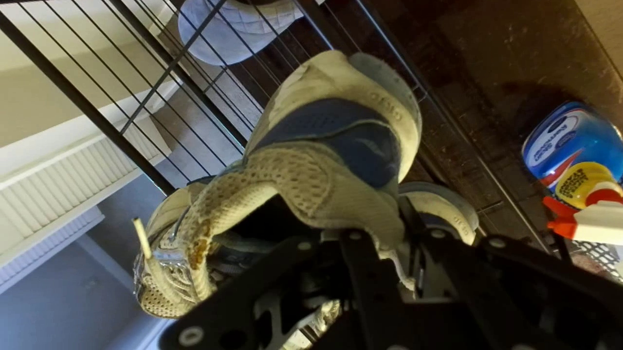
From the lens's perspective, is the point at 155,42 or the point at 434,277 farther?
the point at 155,42

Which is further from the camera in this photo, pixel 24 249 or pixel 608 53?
pixel 24 249

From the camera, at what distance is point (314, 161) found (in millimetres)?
130

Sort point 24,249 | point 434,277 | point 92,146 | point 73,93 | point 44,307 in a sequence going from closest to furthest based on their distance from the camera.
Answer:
point 434,277
point 73,93
point 24,249
point 92,146
point 44,307

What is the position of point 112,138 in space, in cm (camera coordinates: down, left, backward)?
(-4.7, 24.2, -43.0)

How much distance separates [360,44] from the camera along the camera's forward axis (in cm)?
59.0

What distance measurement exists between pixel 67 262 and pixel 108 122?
88.37 inches

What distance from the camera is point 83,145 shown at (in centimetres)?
130.5

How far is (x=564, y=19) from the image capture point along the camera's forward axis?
487 mm

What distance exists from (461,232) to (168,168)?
1.735 meters

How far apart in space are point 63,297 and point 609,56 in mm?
2670

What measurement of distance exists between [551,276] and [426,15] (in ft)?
1.718

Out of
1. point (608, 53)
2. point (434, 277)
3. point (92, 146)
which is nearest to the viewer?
point (434, 277)

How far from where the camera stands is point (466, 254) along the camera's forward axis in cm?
11.0

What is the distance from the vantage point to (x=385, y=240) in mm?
133

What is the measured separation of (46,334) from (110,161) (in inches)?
52.72

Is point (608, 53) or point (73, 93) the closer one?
point (73, 93)

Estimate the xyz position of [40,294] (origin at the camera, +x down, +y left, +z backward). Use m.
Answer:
(0.680, 1.576, -2.060)

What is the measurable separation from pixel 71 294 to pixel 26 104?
1631 mm

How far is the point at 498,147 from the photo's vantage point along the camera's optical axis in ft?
1.979

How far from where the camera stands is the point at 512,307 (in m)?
0.083

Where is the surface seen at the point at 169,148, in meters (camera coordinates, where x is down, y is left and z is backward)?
(-0.140, 0.707, -1.753)

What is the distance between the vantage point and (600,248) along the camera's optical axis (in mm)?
499
